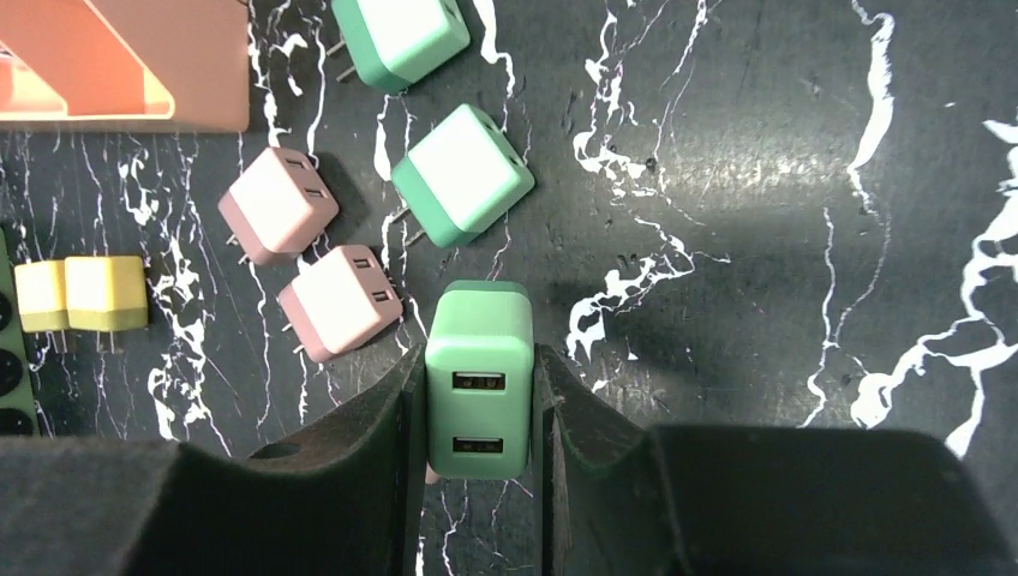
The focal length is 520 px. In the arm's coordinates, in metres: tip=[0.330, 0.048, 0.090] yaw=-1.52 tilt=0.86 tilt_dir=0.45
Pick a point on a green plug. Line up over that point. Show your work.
Green plug: at (478, 337)
Where the gripper would land: (482, 354)
Gap right in the picture ≈ 0.009 m
Gap up in the picture ≈ 0.010 m
Picture right, in the arm's axes = (cos(yaw), sin(yaw)) = (cos(-1.52), sin(-1.52)) = (0.051, -0.999)
Picture up, in the arm's axes = (-sin(yaw), cos(yaw)) = (0.999, 0.051)
Move = gap right × picture right + gap up × picture up = 0.009 × (0.051, -0.999) + 0.010 × (0.999, 0.051) = (0.010, -0.008) m
New position = tip + move = (0.330, 0.048) + (0.010, -0.008) = (0.340, 0.040) m
Distance to move = √(0.010² + (-0.008)²) = 0.013 m
Lined up before moving (within 0.02 m)? 0.013 < 0.02, so yes
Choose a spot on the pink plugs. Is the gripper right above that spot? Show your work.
Pink plugs: at (279, 205)
Where the gripper would land: (482, 354)
Gap right in the picture ≈ -0.131 m
Gap up in the picture ≈ 0.050 m
Picture right, in the arm's axes = (cos(yaw), sin(yaw)) = (cos(-1.52), sin(-1.52)) = (0.051, -0.999)
Picture up, in the arm's axes = (-sin(yaw), cos(yaw)) = (0.999, 0.051)
Move = gap right × picture right + gap up × picture up = -0.131 × (0.051, -0.999) + 0.050 × (0.999, 0.051) = (0.043, 0.133) m
New position = tip + move = (0.330, 0.048) + (0.043, 0.133) = (0.373, 0.181) m
Distance to move = √(0.043² + 0.133²) = 0.140 m
Lined up (within 0.02 m)? 0.140 ≥ 0.02, so no
